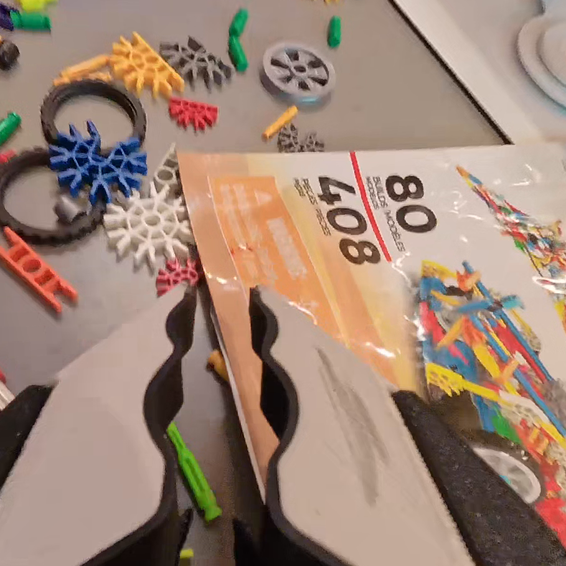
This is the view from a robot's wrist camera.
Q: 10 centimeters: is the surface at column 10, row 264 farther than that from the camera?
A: Yes.
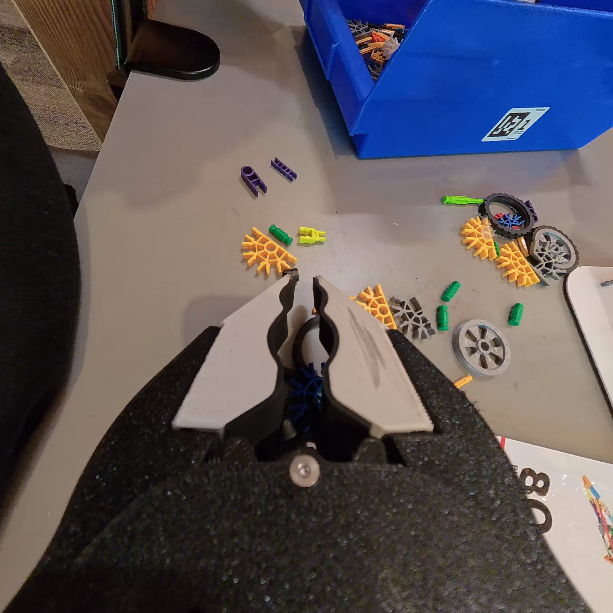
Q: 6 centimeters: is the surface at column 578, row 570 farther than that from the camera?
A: Yes.
